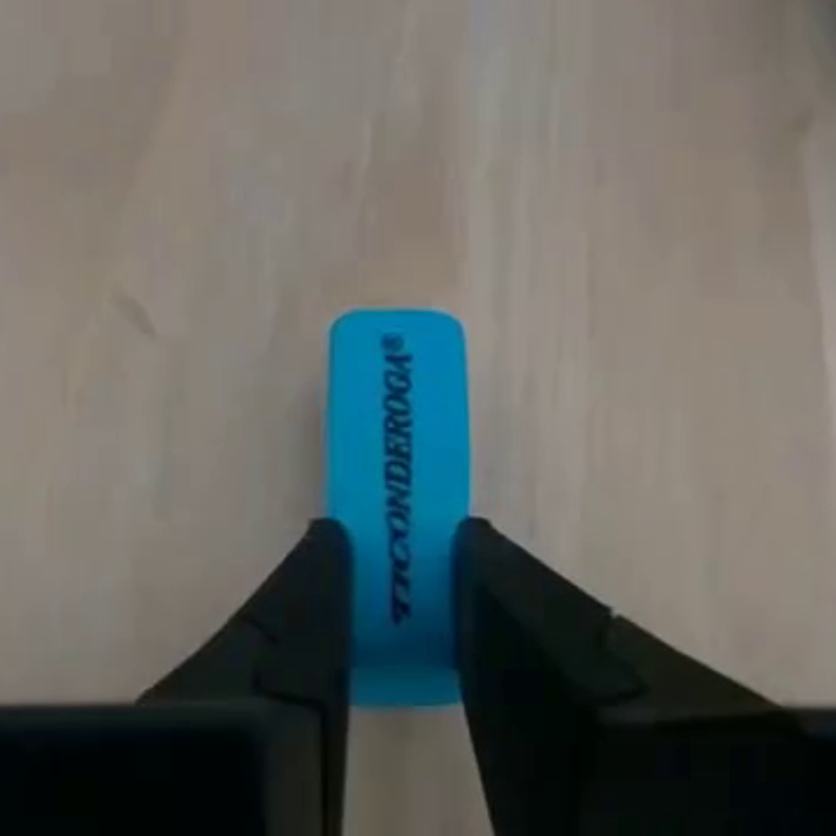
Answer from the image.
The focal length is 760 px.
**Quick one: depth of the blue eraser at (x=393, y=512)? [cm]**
10.3

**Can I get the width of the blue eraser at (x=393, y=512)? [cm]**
2.0

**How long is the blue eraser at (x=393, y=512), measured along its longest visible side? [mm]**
56

